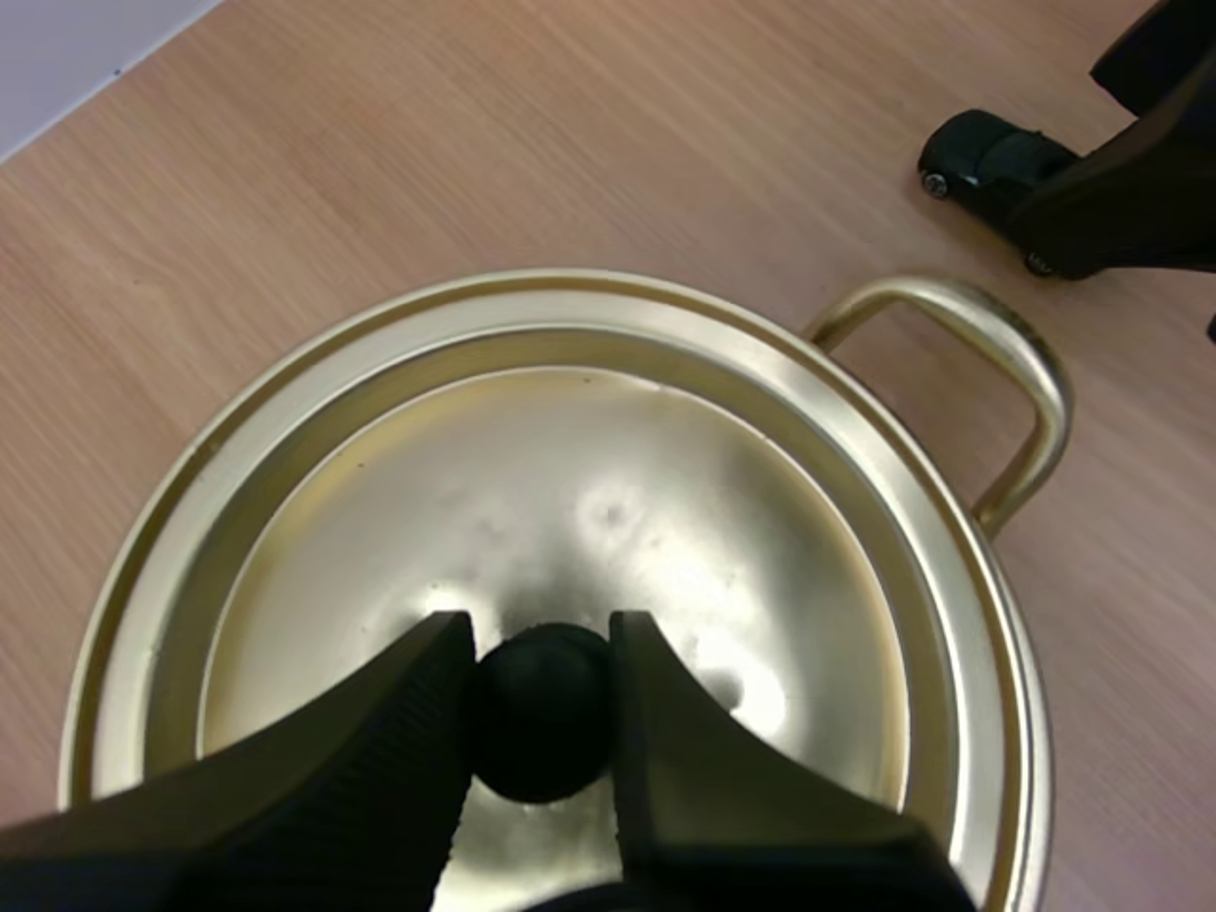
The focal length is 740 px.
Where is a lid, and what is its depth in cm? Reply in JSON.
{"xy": [521, 451], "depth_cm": 15.2}
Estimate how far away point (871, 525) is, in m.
0.151
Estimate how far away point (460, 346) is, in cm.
15.2
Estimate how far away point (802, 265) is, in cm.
24.2
